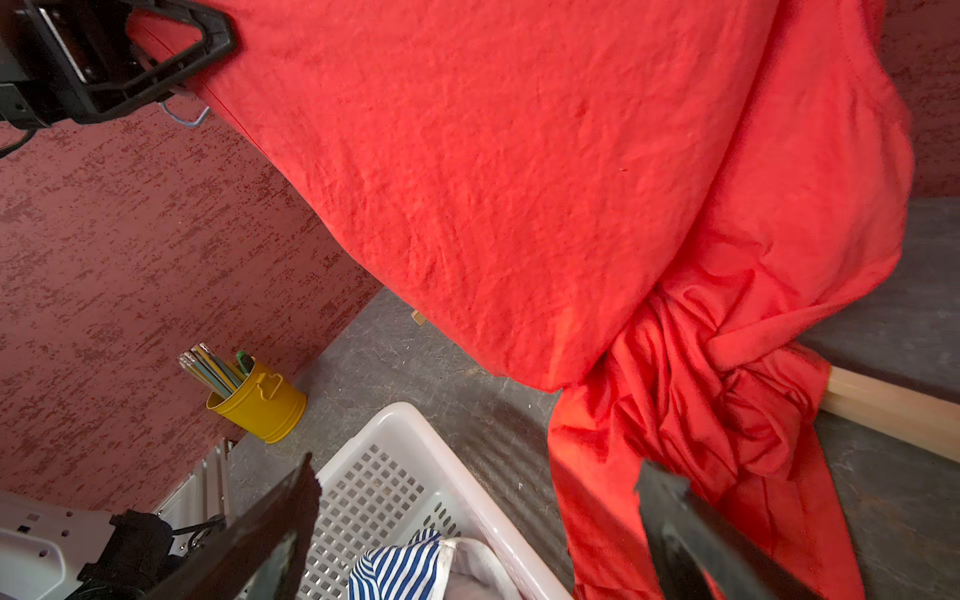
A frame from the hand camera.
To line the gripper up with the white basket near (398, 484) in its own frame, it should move 8.1cm to the left and 23.3cm down.
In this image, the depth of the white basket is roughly 34.9cm.
